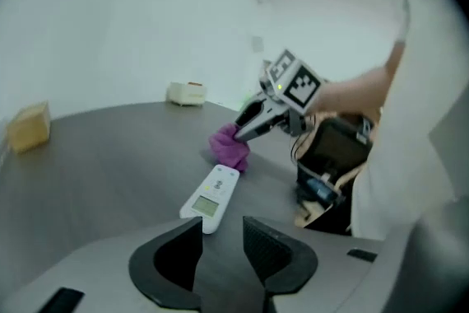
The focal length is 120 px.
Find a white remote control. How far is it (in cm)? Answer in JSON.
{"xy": [212, 197], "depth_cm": 17.2}
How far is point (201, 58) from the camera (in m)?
0.764
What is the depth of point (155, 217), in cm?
14.0
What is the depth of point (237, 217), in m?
0.175
